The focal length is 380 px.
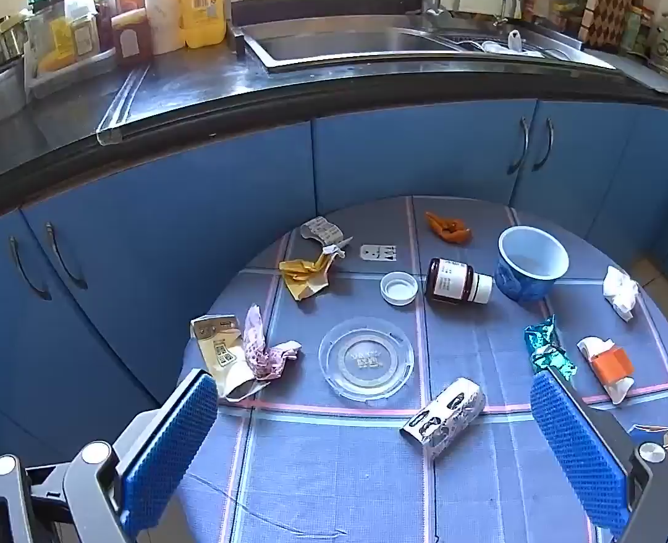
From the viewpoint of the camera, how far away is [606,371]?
11.44 inches

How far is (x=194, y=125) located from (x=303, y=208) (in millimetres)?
184

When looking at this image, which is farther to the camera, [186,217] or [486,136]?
[486,136]

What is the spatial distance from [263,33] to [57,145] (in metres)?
0.544

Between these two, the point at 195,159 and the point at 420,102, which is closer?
the point at 195,159

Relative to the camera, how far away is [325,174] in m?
0.471

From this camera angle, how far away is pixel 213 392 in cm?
10.7

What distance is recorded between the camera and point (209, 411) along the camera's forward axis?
0.344ft

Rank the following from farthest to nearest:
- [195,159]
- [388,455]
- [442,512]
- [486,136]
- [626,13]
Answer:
[626,13], [486,136], [195,159], [388,455], [442,512]

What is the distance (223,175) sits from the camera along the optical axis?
0.414 meters

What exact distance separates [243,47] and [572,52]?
766mm

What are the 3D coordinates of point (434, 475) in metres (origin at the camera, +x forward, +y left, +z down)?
(0.273, -0.079, 0.168)

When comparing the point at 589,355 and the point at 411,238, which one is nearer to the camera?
the point at 589,355

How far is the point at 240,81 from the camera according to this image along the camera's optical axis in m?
0.401

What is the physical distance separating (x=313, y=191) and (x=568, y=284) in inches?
13.53

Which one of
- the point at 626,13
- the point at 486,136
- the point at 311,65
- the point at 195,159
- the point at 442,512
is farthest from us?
the point at 626,13

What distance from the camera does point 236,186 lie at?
43.1 centimetres

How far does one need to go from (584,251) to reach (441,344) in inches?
10.59

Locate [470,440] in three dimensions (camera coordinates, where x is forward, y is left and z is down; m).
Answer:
(0.292, -0.115, 0.147)

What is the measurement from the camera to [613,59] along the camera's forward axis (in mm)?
727

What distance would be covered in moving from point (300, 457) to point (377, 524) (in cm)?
8.4

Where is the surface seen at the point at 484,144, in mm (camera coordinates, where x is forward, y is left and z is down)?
(519, -223, -192)

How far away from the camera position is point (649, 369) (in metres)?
0.310
